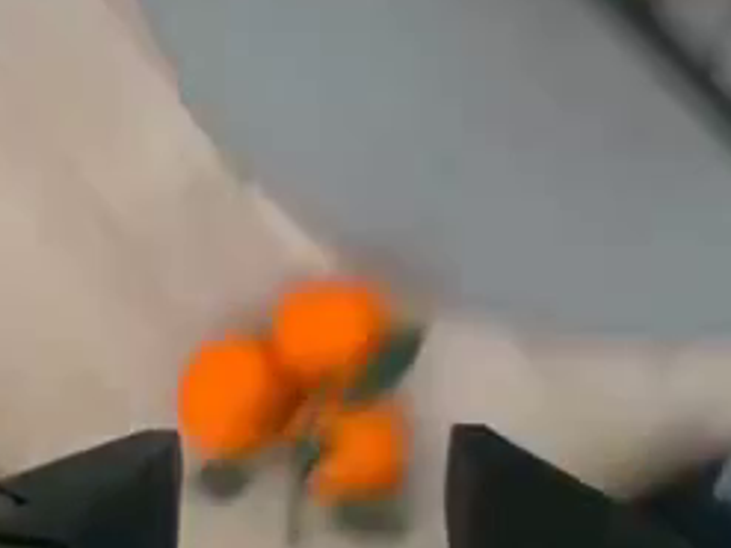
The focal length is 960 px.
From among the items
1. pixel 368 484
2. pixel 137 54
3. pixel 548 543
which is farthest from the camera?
pixel 137 54

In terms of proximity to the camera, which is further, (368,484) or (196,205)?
(196,205)

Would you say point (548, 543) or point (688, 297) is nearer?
point (548, 543)

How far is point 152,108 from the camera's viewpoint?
358 millimetres

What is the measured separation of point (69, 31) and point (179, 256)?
0.097 metres

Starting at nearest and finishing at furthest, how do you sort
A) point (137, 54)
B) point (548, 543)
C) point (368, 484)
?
point (548, 543), point (368, 484), point (137, 54)

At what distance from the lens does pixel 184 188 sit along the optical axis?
0.359m

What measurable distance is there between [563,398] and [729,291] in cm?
6.4

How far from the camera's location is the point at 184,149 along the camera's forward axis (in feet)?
1.175

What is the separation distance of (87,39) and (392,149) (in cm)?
12.4

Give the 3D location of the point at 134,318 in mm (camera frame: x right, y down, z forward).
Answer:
(-90, 17, 365)

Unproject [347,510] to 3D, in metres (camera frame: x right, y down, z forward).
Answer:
(-0.008, 0.089, 0.362)

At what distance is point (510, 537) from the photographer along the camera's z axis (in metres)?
0.092

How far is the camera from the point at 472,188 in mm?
347

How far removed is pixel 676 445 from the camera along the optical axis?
34.6 cm

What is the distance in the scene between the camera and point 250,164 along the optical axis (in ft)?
1.164

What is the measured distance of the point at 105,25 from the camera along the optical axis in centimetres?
35.8

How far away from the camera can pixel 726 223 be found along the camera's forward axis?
13.34 inches

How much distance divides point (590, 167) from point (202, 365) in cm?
14.9

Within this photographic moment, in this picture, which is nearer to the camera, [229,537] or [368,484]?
[368,484]

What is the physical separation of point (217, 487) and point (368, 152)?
5.49 inches

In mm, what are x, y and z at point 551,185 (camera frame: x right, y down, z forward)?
(62, -30, 344)

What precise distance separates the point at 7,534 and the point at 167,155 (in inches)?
12.18
